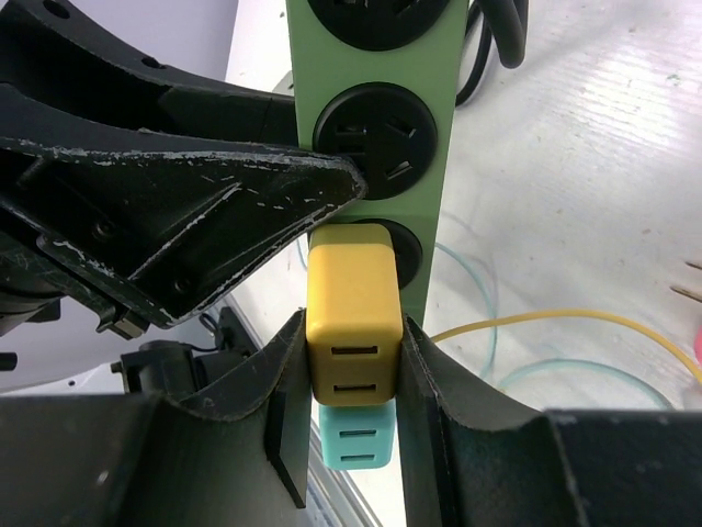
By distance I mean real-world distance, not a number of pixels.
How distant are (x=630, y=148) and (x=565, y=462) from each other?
227 millimetres

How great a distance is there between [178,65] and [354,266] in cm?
56.8

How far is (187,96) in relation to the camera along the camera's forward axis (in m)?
0.15

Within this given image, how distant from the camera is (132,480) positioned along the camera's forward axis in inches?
1.20

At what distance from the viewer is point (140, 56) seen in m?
0.15

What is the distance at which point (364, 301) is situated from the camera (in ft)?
0.39

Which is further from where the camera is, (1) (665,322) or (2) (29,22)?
(1) (665,322)

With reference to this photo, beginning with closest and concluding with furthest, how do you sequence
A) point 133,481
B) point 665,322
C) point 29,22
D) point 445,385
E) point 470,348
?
point 133,481 → point 445,385 → point 29,22 → point 665,322 → point 470,348

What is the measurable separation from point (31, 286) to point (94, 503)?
0.17 meters

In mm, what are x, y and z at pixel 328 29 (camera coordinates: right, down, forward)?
(-8, -60, 107)

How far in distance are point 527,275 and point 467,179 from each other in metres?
0.07

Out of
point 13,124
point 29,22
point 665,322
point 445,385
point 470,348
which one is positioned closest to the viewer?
point 445,385

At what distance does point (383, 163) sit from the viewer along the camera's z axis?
0.13 m

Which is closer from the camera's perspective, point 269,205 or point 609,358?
point 269,205

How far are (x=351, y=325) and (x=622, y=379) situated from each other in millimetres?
175

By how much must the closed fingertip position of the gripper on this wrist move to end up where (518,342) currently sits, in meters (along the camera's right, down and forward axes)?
(0.098, 0.026, 0.112)

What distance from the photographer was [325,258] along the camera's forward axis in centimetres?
13.1

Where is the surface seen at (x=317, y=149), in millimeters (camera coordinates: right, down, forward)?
(-13, -36, 128)

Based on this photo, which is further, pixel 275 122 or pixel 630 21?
pixel 630 21

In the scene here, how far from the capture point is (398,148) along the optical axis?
0.418 ft

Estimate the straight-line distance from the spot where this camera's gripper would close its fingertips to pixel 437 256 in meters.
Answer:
0.17

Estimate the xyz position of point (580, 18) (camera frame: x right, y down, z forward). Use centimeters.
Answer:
(11.6, -13.3, 22.5)

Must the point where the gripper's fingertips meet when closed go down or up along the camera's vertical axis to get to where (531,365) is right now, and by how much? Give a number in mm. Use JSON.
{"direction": "down", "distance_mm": 38}

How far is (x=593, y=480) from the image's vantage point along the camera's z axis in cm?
3.0

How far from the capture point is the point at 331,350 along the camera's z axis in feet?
0.35

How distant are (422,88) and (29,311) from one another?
7.03 inches

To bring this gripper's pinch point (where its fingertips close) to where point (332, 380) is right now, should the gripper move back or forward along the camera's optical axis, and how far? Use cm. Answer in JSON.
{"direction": "back", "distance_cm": 6.2}
